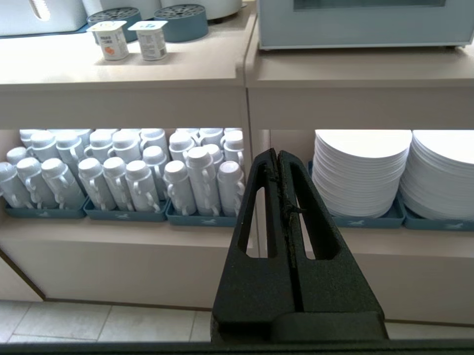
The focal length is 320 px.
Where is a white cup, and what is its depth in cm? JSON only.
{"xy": [89, 166], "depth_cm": 91.6}
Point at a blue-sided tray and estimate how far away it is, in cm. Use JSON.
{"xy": [76, 213], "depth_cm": 98.4}
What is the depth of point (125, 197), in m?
0.951
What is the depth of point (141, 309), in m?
1.180
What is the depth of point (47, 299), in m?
1.202
